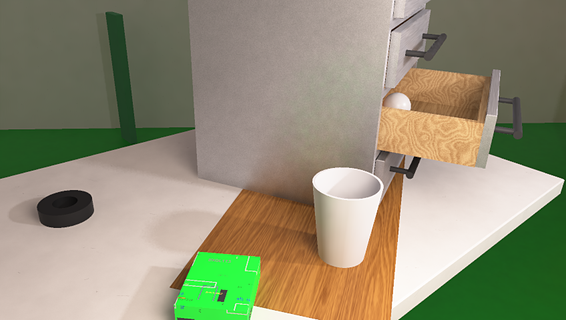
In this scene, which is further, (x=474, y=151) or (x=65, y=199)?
(x=65, y=199)

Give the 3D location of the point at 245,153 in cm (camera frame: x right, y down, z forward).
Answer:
(-5.6, -0.9, 69.2)

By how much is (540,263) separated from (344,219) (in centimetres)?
185.2

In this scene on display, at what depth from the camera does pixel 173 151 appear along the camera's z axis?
2.768 feet

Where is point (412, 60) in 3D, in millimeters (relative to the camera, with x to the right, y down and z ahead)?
(191, -146, 685)

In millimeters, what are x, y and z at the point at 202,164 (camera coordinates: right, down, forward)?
(-126, 7, 734)

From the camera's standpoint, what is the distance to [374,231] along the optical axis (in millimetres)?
623

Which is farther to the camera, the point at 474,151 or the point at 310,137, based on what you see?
the point at 310,137

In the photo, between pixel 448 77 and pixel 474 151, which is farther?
pixel 448 77

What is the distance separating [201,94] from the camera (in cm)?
68.3

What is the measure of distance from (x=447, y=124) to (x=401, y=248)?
0.17 m

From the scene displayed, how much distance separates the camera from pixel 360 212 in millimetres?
508

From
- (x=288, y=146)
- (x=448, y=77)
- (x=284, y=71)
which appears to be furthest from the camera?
(x=448, y=77)

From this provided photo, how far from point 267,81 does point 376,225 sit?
9.65 inches

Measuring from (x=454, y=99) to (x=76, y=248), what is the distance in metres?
0.62

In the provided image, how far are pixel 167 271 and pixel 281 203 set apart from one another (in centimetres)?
20.4

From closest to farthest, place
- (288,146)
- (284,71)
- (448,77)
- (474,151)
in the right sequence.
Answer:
1. (474,151)
2. (284,71)
3. (288,146)
4. (448,77)

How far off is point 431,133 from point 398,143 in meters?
0.04

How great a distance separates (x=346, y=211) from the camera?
506 millimetres

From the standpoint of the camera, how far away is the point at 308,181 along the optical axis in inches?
26.21

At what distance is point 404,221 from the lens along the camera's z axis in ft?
2.13

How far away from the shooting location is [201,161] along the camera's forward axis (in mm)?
733

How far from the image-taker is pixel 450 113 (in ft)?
2.50
